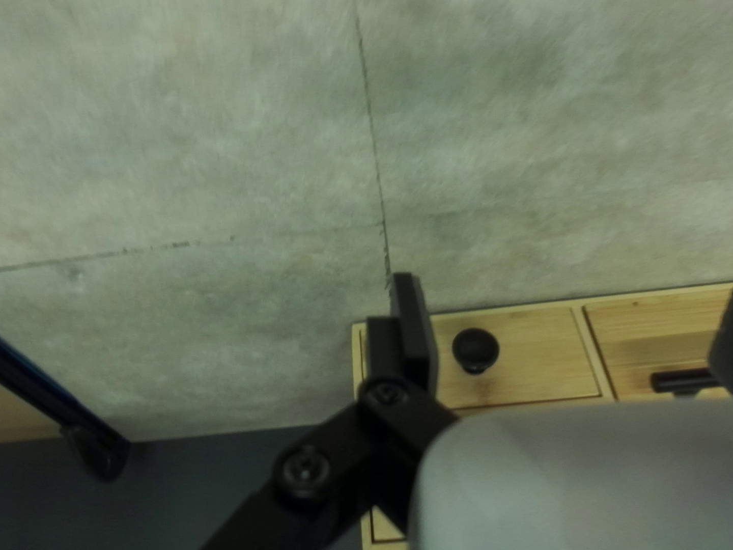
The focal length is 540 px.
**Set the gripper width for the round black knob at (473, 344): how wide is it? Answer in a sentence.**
The width across the round black knob at (473, 344) works out to 2.9 centimetres.

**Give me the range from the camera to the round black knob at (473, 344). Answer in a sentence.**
The z-distance from the camera to the round black knob at (473, 344) is 35.7 centimetres.

